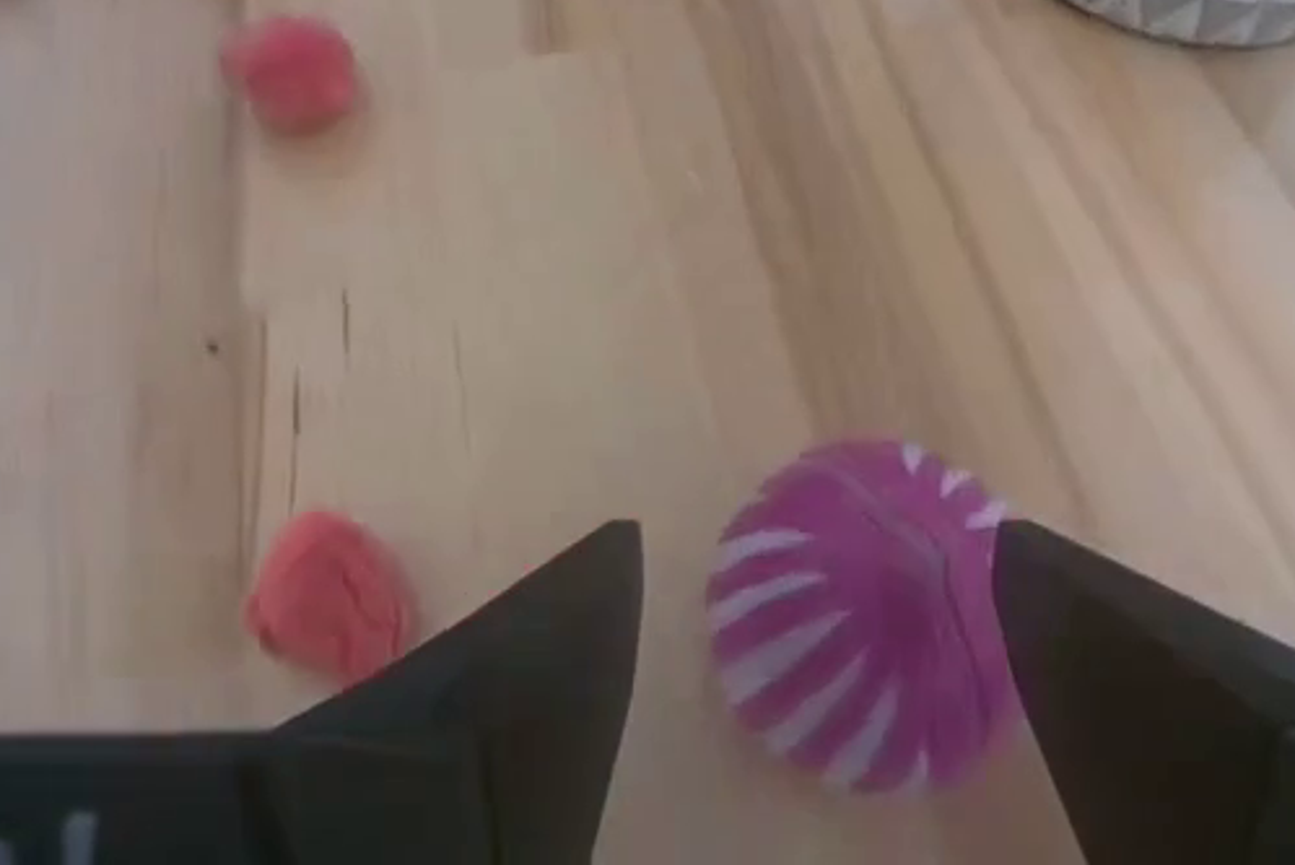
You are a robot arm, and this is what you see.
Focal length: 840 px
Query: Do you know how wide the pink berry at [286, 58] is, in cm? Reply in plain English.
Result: Roughly 2.6 centimetres.
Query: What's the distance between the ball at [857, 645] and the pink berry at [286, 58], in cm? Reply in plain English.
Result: approx 18.1 centimetres
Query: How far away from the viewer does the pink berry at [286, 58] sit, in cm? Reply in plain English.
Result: That's 19.2 centimetres.
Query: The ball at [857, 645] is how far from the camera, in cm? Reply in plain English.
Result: Roughly 12.5 centimetres.
